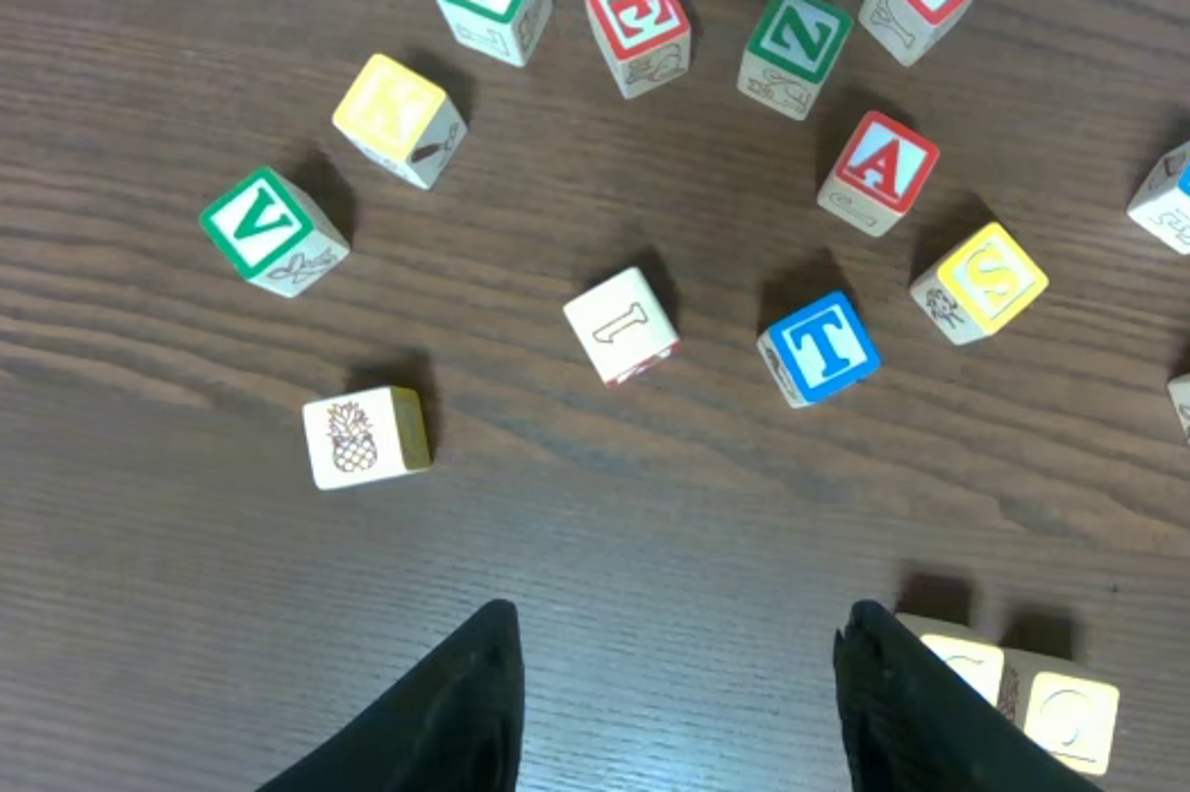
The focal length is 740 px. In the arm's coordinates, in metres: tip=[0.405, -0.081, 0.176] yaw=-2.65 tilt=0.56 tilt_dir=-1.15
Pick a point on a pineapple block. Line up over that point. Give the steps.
Pineapple block: at (364, 425)
Going straight down, the gripper lands at: (648, 526)
Gap right in the image ≈ -0.097 m
Gap up in the image ≈ 0.036 m
Image right, in the arm's axes = (cos(yaw), sin(yaw)) = (cos(-2.65), sin(-2.65)) = (-0.882, -0.472)
Image up, in the arm's axes = (-sin(yaw), cos(yaw)) = (0.472, -0.882)
Move = gap right · image right + gap up · image up = -0.097 · (-0.882, -0.472) + 0.036 · (0.472, -0.882) = (0.103, 0.014) m
Goal = tip + move = (0.405, -0.081) + (0.103, 0.014) = (0.508, -0.067) m
Length of the move = √(0.103² + 0.014²) = 0.104 m
Already lined up (within 0.02 m)? 0.104 ≥ 0.02, so no
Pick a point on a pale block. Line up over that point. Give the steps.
Pale block: at (616, 316)
Going straight down, the gripper lands at: (648, 526)
Gap right in the image ≈ -0.013 m
Gap up in the image ≈ 0.074 m
Image right, in the arm's axes = (cos(yaw), sin(yaw)) = (cos(-2.65), sin(-2.65)) = (-0.882, -0.472)
Image up, in the arm's axes = (-sin(yaw), cos(yaw)) = (0.472, -0.882)
Move = gap right · image right + gap up · image up = -0.013 · (-0.882, -0.472) + 0.074 · (0.472, -0.882) = (0.046, -0.059) m
Goal = tip + move = (0.405, -0.081) + (0.046, -0.059) = (0.451, -0.140) m
Length of the move = √(0.046² + (-0.059)²) = 0.075 m
Already lined up (within 0.02 m)? 0.075 ≥ 0.02, so no
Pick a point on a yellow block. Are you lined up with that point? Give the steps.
Yellow block: at (389, 107)
Going straight down, the gripper lands at: (648, 526)
Gap right in the image ≈ -0.093 m
Gap up in the image ≈ 0.146 m
Image right, in the arm's axes = (cos(yaw), sin(yaw)) = (cos(-2.65), sin(-2.65)) = (-0.882, -0.472)
Image up, in the arm's axes = (-sin(yaw), cos(yaw)) = (0.472, -0.882)
Move = gap right · image right + gap up · image up = -0.093 · (-0.882, -0.472) + 0.146 · (0.472, -0.882) = (0.151, -0.085) m
Goal = tip + move = (0.405, -0.081) + (0.151, -0.085) = (0.556, -0.166) m
Length of the move = √(0.151² + (-0.085)²) = 0.173 m
Lined up (within 0.02 m)? 0.173 ≥ 0.02, so no
